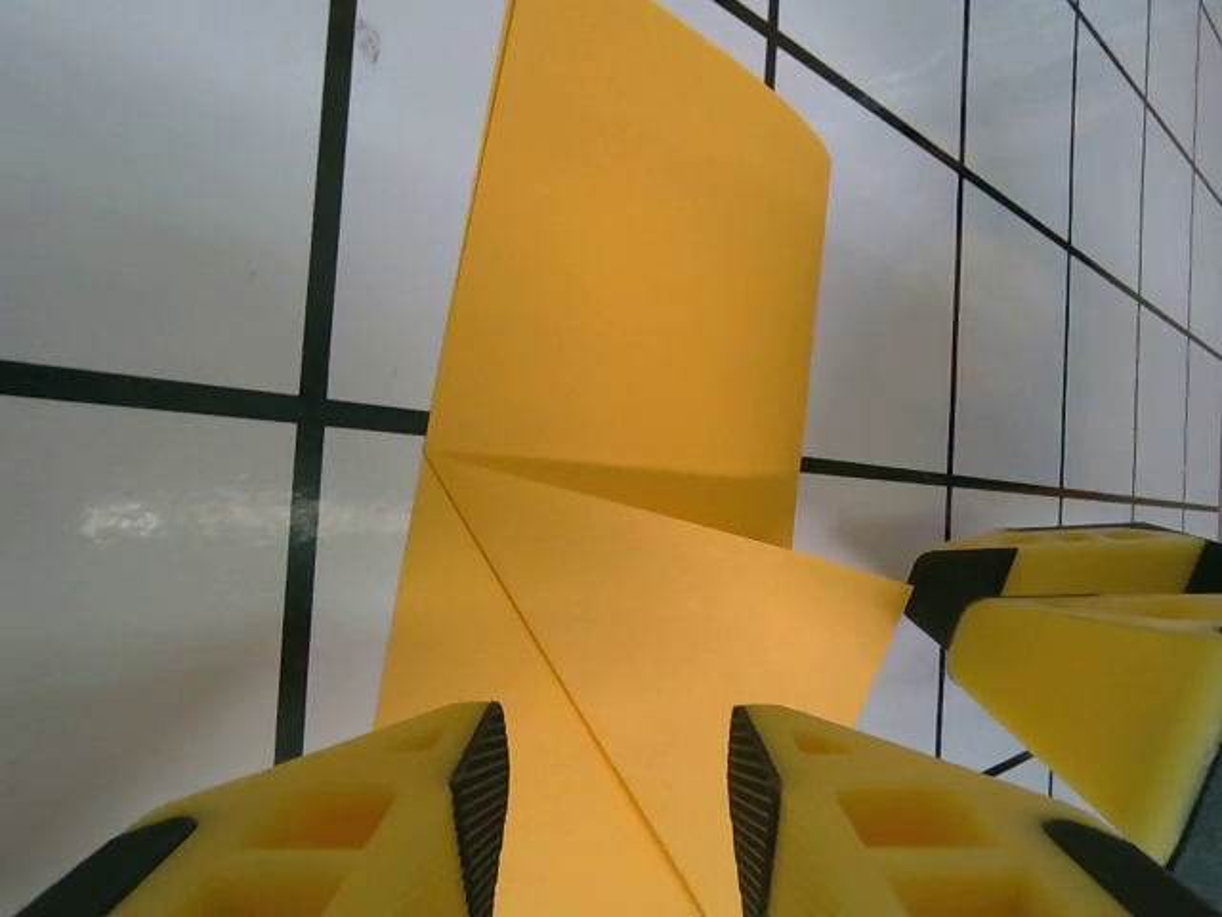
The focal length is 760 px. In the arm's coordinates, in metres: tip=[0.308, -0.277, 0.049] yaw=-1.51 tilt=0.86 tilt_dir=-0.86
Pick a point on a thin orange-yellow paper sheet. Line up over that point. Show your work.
Thin orange-yellow paper sheet: pixel (604, 581)
Going straight down, the gripper lands at: (452, 676)
Gap right in the image ≈ 0.032 m
Gap up in the image ≈ 0.012 m
Image right, in the arm's axes = (cos(yaw), sin(yaw)) = (cos(-1.51), sin(-1.51)) = (0.061, -0.998)
Image up, in the arm's axes = (-sin(yaw), cos(yaw)) = (0.998, 0.061)
Move = gap right × image right + gap up × image up = 0.032 × (0.061, -0.998) + 0.012 × (0.998, 0.061) = (0.014, -0.031) m
Goal = tip + move = (0.308, -0.277) + (0.014, -0.031) = (0.322, -0.308) m
Length of the move = √(0.014² + (-0.031)²) = 0.034 m
Lined up already (within 0.02 m)? 0.034 ≥ 0.02, so no
